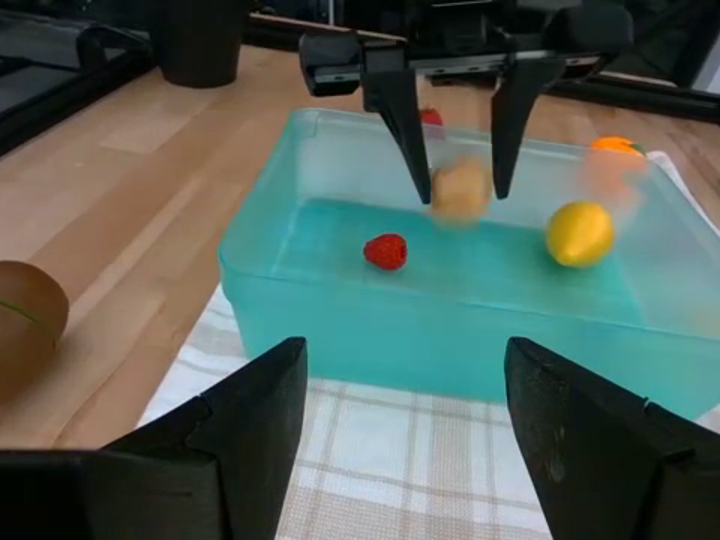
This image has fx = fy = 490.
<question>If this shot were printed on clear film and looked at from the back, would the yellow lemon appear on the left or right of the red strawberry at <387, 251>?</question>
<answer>left</answer>
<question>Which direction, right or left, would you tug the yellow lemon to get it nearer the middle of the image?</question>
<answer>left</answer>
